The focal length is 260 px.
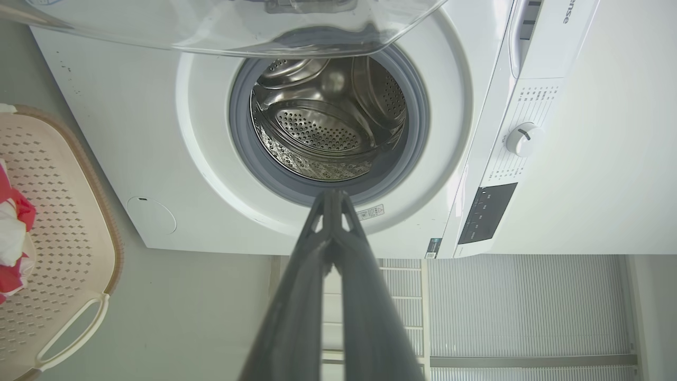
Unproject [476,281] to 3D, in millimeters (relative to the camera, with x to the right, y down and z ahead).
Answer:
(967, 677, 1777)

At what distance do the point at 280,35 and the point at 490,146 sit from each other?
0.386 metres

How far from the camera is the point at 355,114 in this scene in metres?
0.818

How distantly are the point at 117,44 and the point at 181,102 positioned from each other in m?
0.118

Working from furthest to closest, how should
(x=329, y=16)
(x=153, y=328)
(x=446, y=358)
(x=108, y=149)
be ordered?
(x=446, y=358)
(x=153, y=328)
(x=108, y=149)
(x=329, y=16)

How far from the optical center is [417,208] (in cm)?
52.6

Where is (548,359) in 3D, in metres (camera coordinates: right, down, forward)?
(1.353, 1.129, 1.582)

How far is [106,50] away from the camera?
0.386 meters

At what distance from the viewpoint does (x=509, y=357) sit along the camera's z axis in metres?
1.617

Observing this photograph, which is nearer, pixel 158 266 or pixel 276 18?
pixel 276 18

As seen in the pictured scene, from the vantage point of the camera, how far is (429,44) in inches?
14.71

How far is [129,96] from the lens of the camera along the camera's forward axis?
424 millimetres

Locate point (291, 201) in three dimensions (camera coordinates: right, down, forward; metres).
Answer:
(-0.095, 0.040, 0.554)

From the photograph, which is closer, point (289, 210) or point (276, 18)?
point (276, 18)

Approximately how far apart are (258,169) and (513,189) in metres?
0.504

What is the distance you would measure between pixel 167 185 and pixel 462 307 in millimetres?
1902

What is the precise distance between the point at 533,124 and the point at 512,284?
1.764m

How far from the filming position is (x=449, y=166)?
47.6 cm

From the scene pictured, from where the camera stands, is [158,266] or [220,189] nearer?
[220,189]

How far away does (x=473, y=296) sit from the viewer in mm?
1753

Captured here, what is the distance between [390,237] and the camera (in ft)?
1.866

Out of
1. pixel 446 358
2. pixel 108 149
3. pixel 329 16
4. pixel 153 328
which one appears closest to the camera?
pixel 329 16

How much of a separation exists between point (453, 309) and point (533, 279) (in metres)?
0.586
